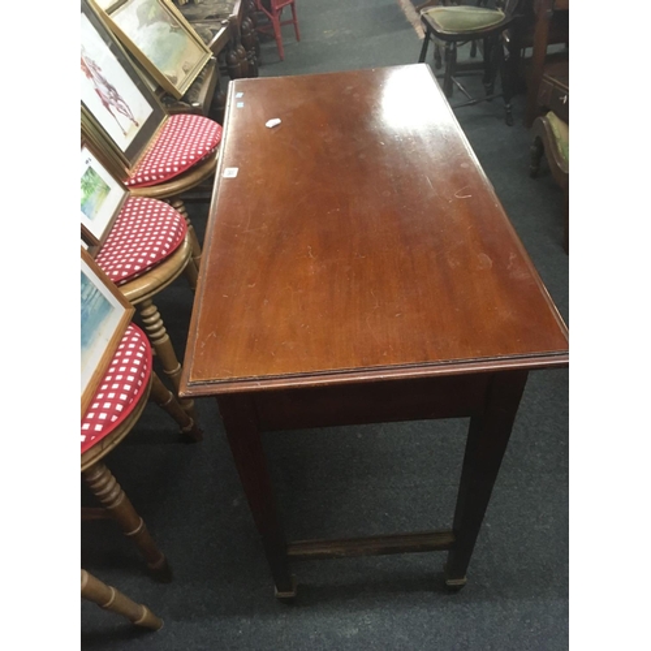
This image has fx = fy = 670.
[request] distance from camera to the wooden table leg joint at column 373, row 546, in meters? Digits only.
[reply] 1.37
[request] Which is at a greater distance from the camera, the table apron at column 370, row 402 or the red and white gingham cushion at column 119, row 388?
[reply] red and white gingham cushion
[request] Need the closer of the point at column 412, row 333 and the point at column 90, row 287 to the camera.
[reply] point at column 412, row 333
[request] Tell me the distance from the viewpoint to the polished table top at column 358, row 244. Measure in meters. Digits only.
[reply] 1.19
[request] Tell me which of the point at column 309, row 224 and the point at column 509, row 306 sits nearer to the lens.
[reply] point at column 509, row 306
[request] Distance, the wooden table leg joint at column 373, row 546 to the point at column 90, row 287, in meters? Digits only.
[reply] 0.77
